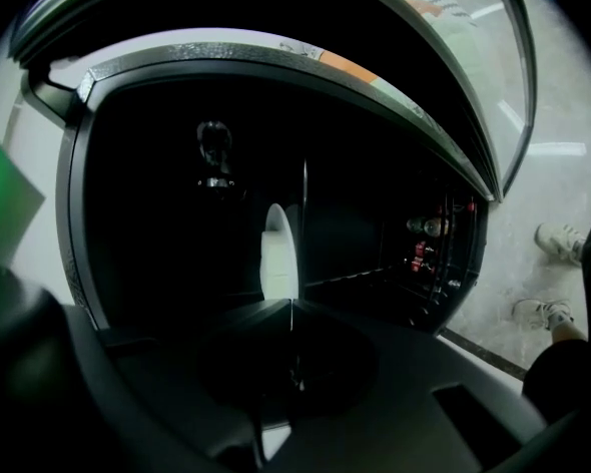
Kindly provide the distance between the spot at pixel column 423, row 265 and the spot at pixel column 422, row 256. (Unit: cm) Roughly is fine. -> Roughly 3 cm in a straight line.
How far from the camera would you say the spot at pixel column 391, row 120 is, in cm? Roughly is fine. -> Roughly 9 cm from the viewpoint.
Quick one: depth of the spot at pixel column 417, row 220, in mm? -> The camera is 427 mm from the spot at pixel column 417, row 220.
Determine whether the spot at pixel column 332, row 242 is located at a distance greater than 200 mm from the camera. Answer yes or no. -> Yes.
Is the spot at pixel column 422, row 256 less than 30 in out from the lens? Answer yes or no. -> Yes.
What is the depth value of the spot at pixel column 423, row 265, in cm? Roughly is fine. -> Estimated at 45 cm.
